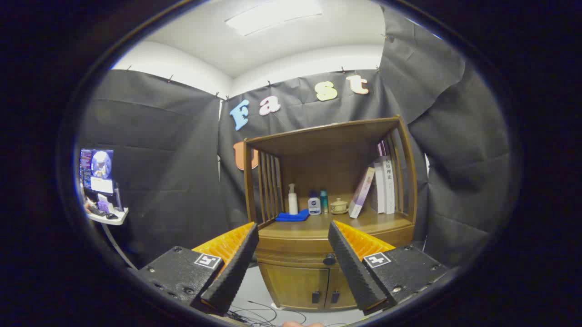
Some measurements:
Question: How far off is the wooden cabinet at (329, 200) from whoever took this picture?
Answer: 74.0 cm

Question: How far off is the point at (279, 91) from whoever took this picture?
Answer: 144.3 cm

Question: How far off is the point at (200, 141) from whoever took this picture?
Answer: 107.8 cm

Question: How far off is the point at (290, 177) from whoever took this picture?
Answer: 81.8 cm

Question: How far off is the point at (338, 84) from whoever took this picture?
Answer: 127.7 cm

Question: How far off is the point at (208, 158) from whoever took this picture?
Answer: 112.9 cm

